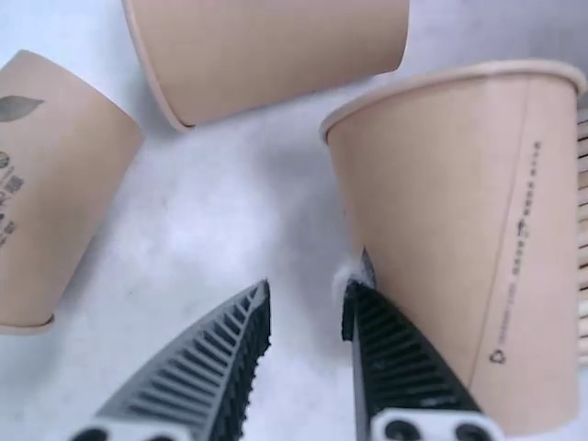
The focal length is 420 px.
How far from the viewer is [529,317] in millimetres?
104

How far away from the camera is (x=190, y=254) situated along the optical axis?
0.166 meters

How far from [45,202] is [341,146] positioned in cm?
9.2

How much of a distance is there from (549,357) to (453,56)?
0.115 metres

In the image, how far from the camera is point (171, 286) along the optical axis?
16.5cm

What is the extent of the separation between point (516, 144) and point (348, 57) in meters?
0.070

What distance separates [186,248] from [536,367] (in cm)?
12.2

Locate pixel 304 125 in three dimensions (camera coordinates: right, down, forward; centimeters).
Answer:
(0.8, -3.6, 16.6)

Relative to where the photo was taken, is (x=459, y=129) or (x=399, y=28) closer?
(x=459, y=129)

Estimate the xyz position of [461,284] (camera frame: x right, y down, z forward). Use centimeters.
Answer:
(4.5, 1.7, 10.6)

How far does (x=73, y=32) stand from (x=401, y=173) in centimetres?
16.6

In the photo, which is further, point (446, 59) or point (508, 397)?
point (446, 59)

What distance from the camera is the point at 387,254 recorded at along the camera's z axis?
0.382 ft

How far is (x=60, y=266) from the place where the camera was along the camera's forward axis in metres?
0.140

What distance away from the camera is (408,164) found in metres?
0.107

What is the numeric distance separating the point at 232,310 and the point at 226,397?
31 millimetres

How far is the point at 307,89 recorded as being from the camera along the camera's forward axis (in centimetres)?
15.9

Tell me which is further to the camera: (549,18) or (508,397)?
(549,18)

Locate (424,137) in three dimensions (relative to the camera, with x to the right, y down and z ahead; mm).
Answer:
(35, -19, 103)

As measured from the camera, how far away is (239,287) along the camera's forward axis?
0.530 feet

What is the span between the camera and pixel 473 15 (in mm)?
167
